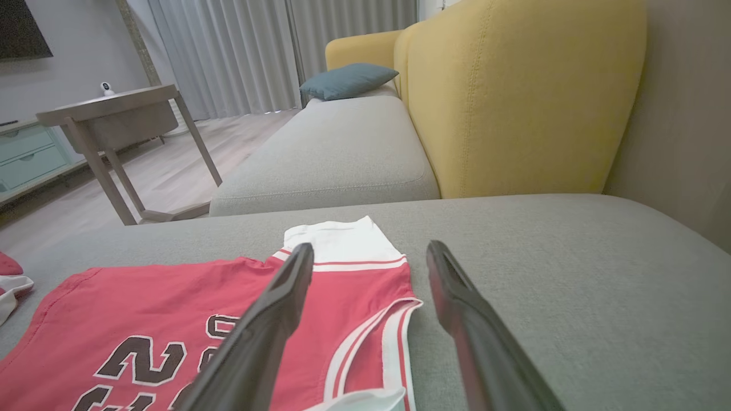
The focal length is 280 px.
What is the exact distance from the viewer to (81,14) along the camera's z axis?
7.404ft

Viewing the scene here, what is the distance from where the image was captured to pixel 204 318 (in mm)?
277

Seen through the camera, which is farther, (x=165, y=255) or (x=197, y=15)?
(x=197, y=15)

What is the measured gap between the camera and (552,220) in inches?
14.58

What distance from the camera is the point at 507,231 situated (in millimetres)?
355

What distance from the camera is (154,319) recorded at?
284mm

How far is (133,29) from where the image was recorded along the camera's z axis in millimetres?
2623

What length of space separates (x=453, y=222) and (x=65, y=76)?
3.376m

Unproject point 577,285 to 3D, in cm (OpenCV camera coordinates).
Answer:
(20.6, 5.6, 26.9)

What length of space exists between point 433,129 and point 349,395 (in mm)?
660

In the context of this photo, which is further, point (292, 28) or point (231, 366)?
point (292, 28)

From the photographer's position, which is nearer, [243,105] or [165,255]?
[165,255]

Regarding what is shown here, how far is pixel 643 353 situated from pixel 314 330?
0.873 feet

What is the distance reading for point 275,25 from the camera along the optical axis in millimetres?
3146

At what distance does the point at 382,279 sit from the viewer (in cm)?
28.8

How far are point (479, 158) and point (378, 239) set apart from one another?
29.9cm

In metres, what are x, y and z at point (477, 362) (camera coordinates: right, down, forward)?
(0.026, 0.032, 0.065)

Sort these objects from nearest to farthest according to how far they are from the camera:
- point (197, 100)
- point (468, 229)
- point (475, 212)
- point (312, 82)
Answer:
point (468, 229) < point (475, 212) < point (312, 82) < point (197, 100)

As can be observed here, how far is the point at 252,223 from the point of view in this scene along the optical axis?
0.451m

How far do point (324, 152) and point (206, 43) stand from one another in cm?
368.6

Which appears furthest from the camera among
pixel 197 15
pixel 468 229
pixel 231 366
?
pixel 197 15

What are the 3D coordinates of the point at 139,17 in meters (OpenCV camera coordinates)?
(-2.474, -2.303, 2.920)

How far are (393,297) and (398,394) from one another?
96mm
